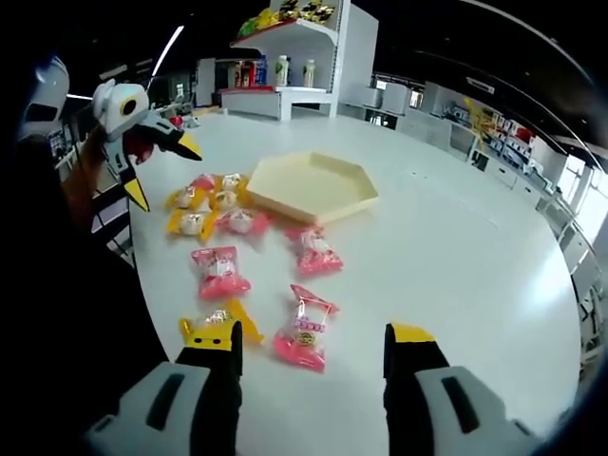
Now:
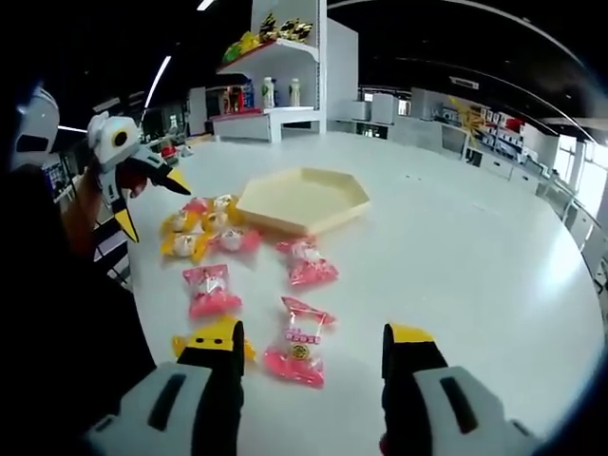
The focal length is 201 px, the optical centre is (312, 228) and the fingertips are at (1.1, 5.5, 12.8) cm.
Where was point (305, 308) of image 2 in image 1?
[313, 298]
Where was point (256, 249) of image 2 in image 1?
[265, 233]
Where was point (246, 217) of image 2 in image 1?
[256, 199]
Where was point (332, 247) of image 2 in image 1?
[339, 238]
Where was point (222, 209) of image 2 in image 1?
[231, 188]
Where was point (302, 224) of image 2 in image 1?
[312, 213]
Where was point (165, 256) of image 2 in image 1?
[172, 233]
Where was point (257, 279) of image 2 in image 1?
[266, 265]
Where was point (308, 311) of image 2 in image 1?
[315, 300]
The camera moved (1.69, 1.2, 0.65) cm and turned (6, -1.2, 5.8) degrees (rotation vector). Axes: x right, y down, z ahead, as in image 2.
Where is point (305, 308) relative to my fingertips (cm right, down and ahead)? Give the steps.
Match in image 1: (313, 298)
Lens distortion: small
With the camera's turn undone = (313, 298) rotated by (-6, 1.2, -5.8) degrees = (326, 322)
Parallax in x = 326 − 305 = 21 px
Pixels from centre = 326 − 312 = 14 px
Depth = (focal length × move right − pixels from centre × move ahead) / parallax = (201 × 1.69 − 14 × 0.65) / 21 = (339.69 − 9.1) / 21 = 330.59 / 21 = 15.7 cm
Right of the camera ≈ -0.6 cm
Down from the camera ≈ 6.7 cm
Offset = (right, down, depth) − fingertips = (-0.6, 6.7, 15.7) − (1.1, 5.5, 12.8) = (-1.7, 1.2, 2.9) cm
Between the fingers? no
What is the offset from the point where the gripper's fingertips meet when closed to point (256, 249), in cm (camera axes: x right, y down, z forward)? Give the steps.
Match in image 1: (265, 233)
Lens distortion: small
With the camera's turn undone = (265, 233) rotated by (-6, 1.2, -5.8) degrees = (271, 259)
Parallax in x = 271 − 256 = 15 px
Pixels from centre = 271 − 312 = -41 px
Depth = (focal length × move right − pixels from centre × move ahead) / parallax = (201 × 1.69 − (-41) × 0.65) / 15 = (339.69 − (-26.65)) / 15 = 366.34 / 15 = 24.4 cm
Right of the camera ≈ -7.0 cm
Down from the camera ≈ 2.6 cm
Offset = (right, down, depth) − fingertips = (-7.0, 2.6, 24.4) − (1.1, 5.5, 12.8) = (-8.1, -2.9, 11.6) cm
Between the fingers? no
